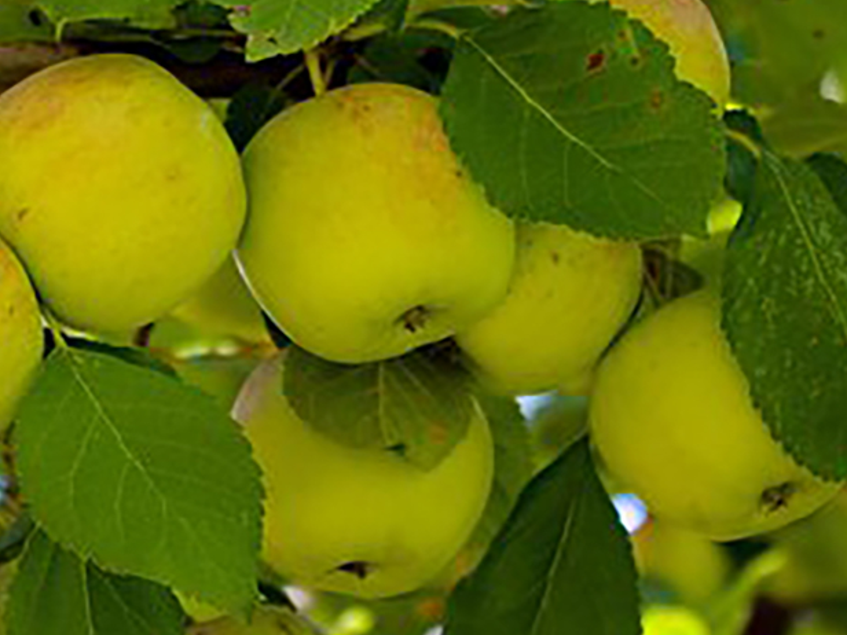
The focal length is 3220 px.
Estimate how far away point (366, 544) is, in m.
0.864
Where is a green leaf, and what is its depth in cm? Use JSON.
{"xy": [828, 333], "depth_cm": 81.5}
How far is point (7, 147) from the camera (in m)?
0.777
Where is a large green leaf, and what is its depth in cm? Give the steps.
Position in the image: (585, 123)
Edges: (455, 57), (717, 194)
Span in the image = √((717 − 455)² + (194 − 57)²) = 296 px
Actual span ≈ 7.2 cm
Depth = focal length × actual span / span in the image = 3220 × 7.2 / 296 = 78.3 cm
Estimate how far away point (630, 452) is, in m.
0.852
